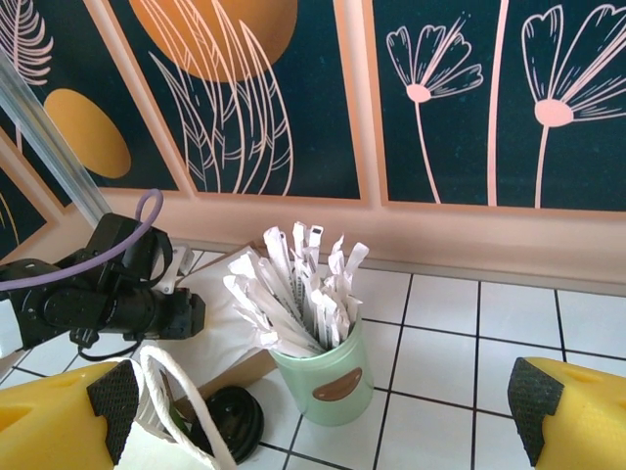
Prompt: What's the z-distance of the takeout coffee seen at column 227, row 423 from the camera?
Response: 47.0 centimeters

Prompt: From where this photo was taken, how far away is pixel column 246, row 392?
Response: 47.3 centimeters

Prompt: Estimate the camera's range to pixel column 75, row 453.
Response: 7.2 centimeters

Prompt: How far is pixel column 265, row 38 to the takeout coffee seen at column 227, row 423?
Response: 47.4 centimeters

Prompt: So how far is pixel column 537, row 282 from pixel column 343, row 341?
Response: 35.6 centimeters

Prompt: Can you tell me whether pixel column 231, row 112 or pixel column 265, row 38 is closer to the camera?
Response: pixel column 265, row 38

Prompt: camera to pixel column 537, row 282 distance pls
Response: 55.9 centimeters

